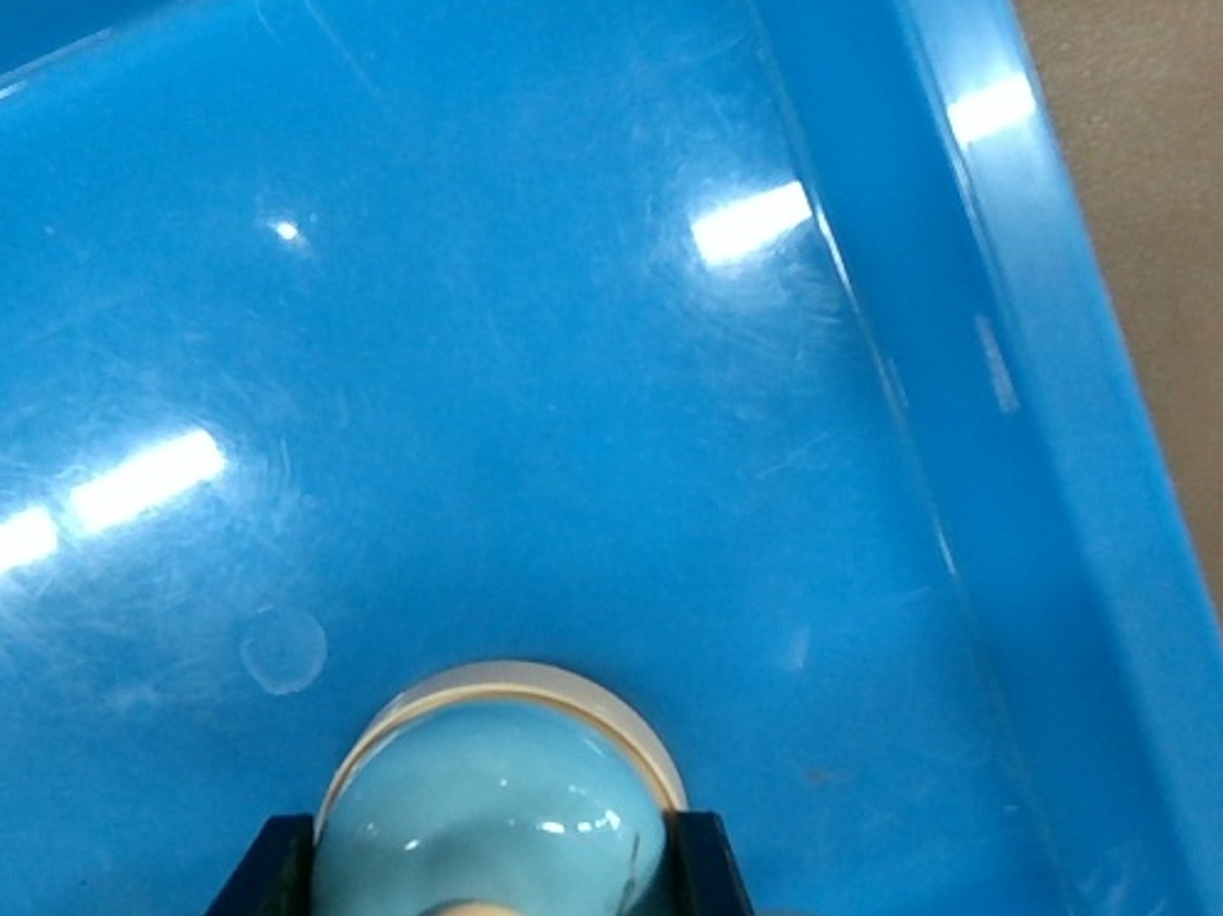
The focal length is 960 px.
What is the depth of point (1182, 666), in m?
0.134
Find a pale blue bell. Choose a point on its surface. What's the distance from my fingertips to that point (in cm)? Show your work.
Where the fingertips would meet: pixel (491, 855), depth ≈ 16.4 cm
Pale blue bell: pixel (490, 887), depth ≈ 13.1 cm
Forward = object depth − fingertip depth = 13.1 − 16.4 = -3.3 cm
Right of the fingertips ≈ 0.2 cm
Down from the fingertips ≈ -0.8 cm
Total distance = √(forward² + right² + down²) = √((-3.3)² + 0.2² + (-0.8)²) = 3.4 cm
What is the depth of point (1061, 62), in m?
0.157
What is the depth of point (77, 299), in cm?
16.8
